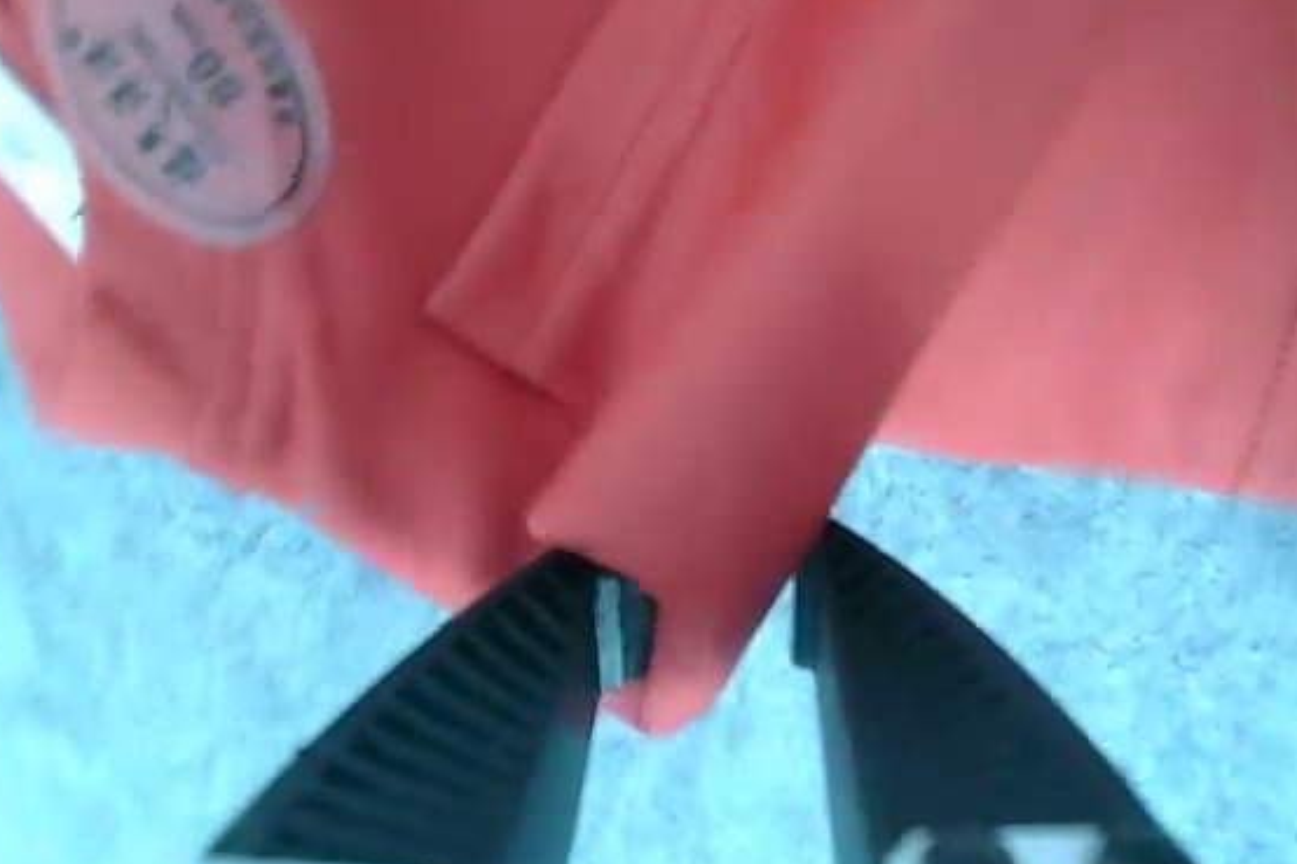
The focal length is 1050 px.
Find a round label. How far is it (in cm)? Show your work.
Position in the image: (179, 76)
Endpoints: (85, 145), (275, 1)
Span in the image = √((275 - 85)² + (145 - 1)²) = 238 px
Physical span ≈ 3.3 cm
Depth = focal length × physical span / span in the image = 1050 × 3.3 / 238 = 14.6 cm
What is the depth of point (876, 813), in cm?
8.2
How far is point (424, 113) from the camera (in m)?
0.14
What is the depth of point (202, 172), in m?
0.14
